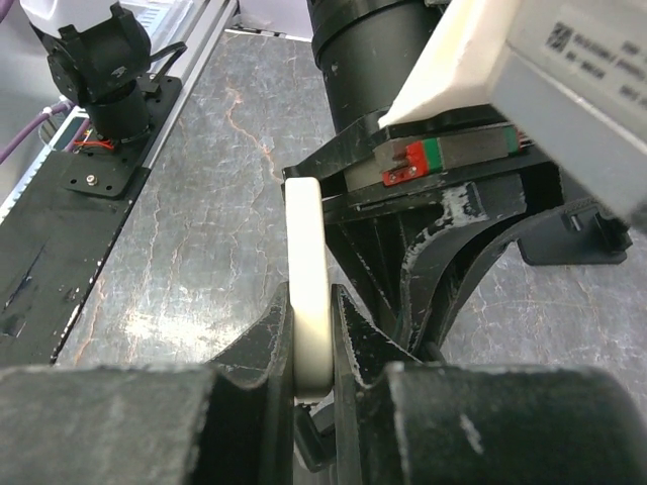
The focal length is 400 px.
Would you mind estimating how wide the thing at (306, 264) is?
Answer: 13 millimetres.
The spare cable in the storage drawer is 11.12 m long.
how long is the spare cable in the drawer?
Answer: The spare cable is 11.12 m long.
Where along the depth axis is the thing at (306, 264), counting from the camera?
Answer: 121 millimetres.
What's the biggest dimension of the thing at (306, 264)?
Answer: 71 millimetres.
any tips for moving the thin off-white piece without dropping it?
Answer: Keep a steady, moderate grip on its sides and move slowly so it doesn't slip or knock the black arm next to it.
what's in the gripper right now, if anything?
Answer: It's holding a thin off-white bar between its black fingers.
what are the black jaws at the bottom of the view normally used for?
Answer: gripping and holding objects
